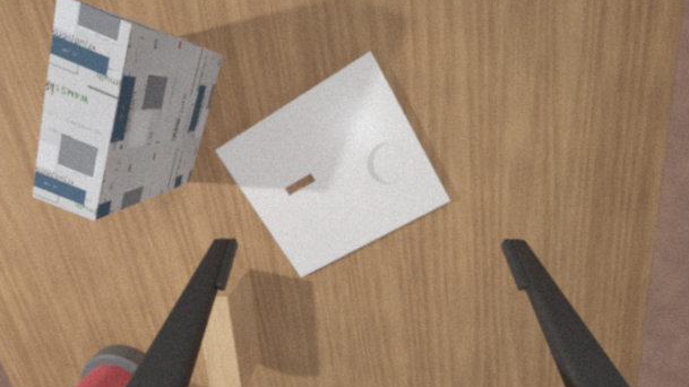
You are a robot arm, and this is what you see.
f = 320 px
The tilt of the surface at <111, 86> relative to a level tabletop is 0°.
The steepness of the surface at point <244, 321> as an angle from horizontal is 90°.
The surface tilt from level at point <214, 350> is 0°.
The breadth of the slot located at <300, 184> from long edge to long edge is 0.009 metres.
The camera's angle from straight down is 16°.
